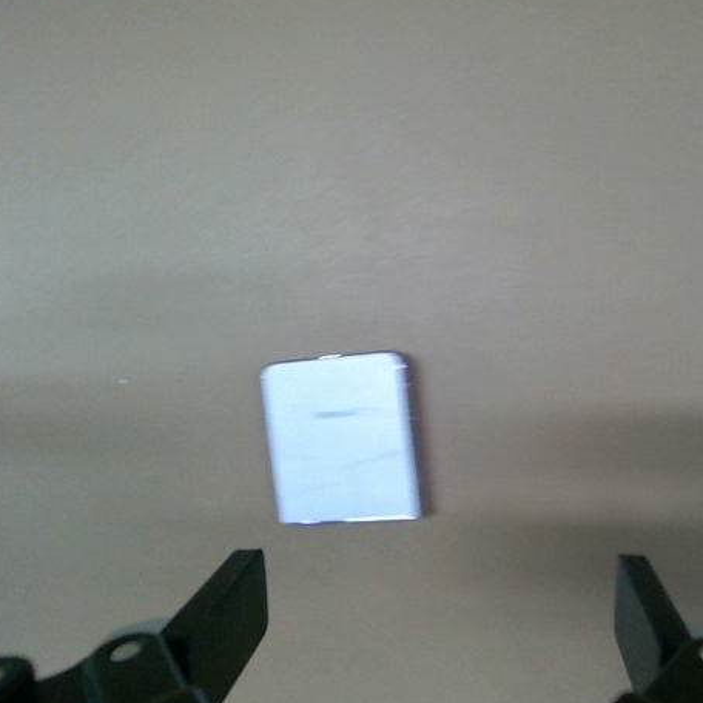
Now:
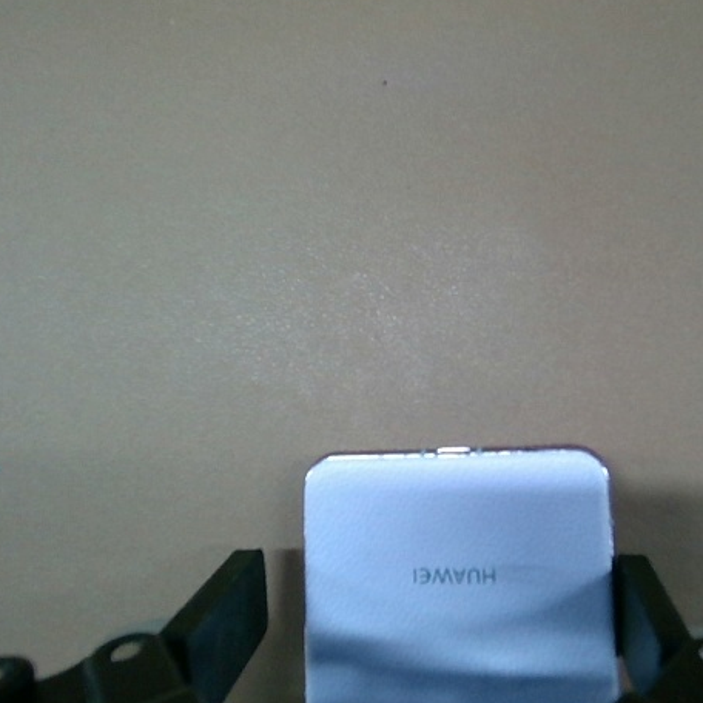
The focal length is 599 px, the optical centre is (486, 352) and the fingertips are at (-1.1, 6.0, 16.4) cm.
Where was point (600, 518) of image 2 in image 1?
[397, 385]
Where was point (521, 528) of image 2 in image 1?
[362, 392]
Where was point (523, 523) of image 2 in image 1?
[362, 390]
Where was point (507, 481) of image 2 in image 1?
[354, 371]
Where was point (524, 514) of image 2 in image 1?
[363, 386]
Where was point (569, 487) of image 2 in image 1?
[382, 372]
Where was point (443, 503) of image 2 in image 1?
[325, 383]
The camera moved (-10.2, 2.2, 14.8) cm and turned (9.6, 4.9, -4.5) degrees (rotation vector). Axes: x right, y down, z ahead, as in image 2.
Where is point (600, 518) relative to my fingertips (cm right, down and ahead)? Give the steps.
Same point in image 1: (397, 385)
Lens distortion: small
With the camera's turn undone = (397, 385) rotated by (-9.6, -4.9, 4.5) degrees = (335, 479)
Parallax in x = 335 − 600 = -265 px
Pixels from centre = 335 − 486 = -151 px
Depth = (focal length × move right − pixels from centre × move ahead) ÷ parallax = (599 × (-10.2) − (-151) × 14.8) ÷ (-265) = (-6109.8 − (-2234.8)) ÷ (-265) = -3875 ÷ (-265) = 14.6 cm
Right of the camera = (x − centre x) × depth ÷ focal length = (600 − 486) × 14.6 ÷ 599 = 2.8 cm
Down from the camera = (y − centre y) × depth ÷ focal length = (518 − 352) × 14.6 ÷ 599 = 4.0 cm
From the fingertips = (right, down, depth) − fingertips = (2.8, 4.0, 14.6) − (-1.1, 6.0, 16.4) = (3.9, -2.0, -1.8) cm
Between the fingers? no
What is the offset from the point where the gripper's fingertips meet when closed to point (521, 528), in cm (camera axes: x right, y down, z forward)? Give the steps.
Same point in image 1: (362, 392)
Lens distortion: small
With the camera's turn undone = (362, 392) rotated by (-9.6, -4.9, 4.5) degrees = (297, 484)
Parallax in x = 297 − 521 = -224 px
Pixels from centre = 297 − 486 = -189 px
Depth = (focal length × move right − pixels from centre × move ahead) ÷ parallax = (599 × (-10.2) − (-189) × 14.8) ÷ (-224) = (-6109.8 − (-2797.2)) ÷ (-224) = -3312.6 ÷ (-224) = 14.8 cm
Right of the camera = (x − centre x) × depth ÷ focal length = (521 − 486) × 14.8 ÷ 599 = 0.9 cm
Down from the camera = (y − centre y) × depth ÷ focal length = (528 − 352) × 14.8 ÷ 599 = 4.3 cm
From the fingertips = (right, down, depth) − fingertips = (0.9, 4.3, 14.8) − (-1.1, 6.0, 16.4) = (2.0, -1.7, -1.6) cm
Between the fingers? maybe
